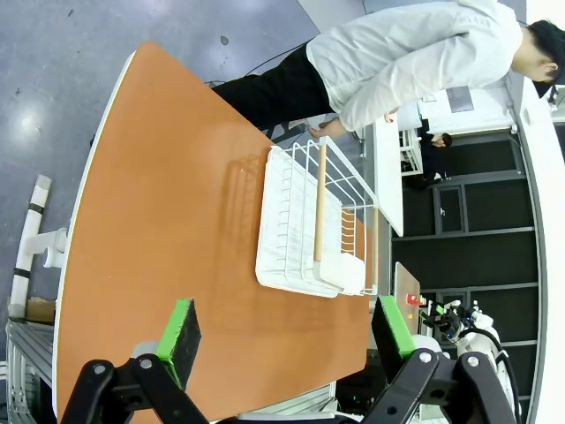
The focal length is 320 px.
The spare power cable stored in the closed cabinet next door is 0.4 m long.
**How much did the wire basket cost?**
I can't tell what the basket cost from this picture.

**Let me know the depth of the table at <159, 222>. (Unit: m) Roughly is fine.**
Approximately 0.4 m

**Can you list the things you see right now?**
I see an orange-brown tabletop, a white wire basket, a person in a white top and dark trousers, another person in the background, some robotic equipment, a grey floor and my two gripper fingers with green pads.

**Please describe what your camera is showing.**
My camera shows a sideways view of a room where a white wire basket sits on an orange-brown tabletop, with a person in a white top standing beside it and my green-padded gripper fingers at the edge of the view.

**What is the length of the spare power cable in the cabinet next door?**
The spare power cable is 0.4 m long.

